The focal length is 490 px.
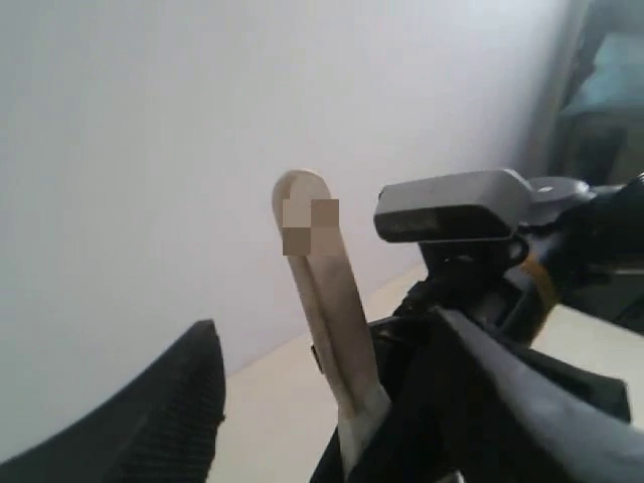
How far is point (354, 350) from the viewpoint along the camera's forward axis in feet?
0.532

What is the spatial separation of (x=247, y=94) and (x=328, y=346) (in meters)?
0.380

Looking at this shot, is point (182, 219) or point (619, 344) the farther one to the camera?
point (619, 344)

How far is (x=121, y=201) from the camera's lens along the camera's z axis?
426 millimetres

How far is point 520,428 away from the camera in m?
0.071

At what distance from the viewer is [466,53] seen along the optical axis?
2.632 ft

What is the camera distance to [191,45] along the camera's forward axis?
431mm

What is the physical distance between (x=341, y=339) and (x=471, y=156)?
2.778 ft

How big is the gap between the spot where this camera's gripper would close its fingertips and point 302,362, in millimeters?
566

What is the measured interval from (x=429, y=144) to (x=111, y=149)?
53.3cm

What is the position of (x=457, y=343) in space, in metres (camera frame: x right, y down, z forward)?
(0.027, 0.025, 0.099)

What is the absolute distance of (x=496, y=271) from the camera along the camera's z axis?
0.212 m

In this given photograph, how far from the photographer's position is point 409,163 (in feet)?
2.547

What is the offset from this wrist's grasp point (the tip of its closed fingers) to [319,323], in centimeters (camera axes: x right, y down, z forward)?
(-0.2, 0.1, 3.5)

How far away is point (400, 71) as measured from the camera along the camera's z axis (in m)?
0.682

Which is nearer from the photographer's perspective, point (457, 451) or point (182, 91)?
point (457, 451)

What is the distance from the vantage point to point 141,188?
1.430 feet

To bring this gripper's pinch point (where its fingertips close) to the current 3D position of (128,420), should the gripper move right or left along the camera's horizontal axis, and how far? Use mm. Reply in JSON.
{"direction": "left", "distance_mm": 31}

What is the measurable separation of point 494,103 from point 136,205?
0.734 meters

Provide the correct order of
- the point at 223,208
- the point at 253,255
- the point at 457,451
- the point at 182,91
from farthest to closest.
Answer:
the point at 253,255 > the point at 223,208 > the point at 182,91 > the point at 457,451

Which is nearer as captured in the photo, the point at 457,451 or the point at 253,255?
the point at 457,451

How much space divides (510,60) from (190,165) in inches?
28.19

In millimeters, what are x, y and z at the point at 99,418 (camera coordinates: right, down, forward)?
(-35, 31, 79)

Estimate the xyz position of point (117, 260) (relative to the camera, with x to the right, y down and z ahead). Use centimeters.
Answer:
(-17.9, 3.6, 43.9)

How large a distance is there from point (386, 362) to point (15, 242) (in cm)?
31.7

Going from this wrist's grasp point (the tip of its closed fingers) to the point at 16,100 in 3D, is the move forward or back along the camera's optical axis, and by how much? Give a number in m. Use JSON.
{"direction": "forward", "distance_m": 0.229}

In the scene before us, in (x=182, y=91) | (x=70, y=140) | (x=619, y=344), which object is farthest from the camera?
(x=619, y=344)
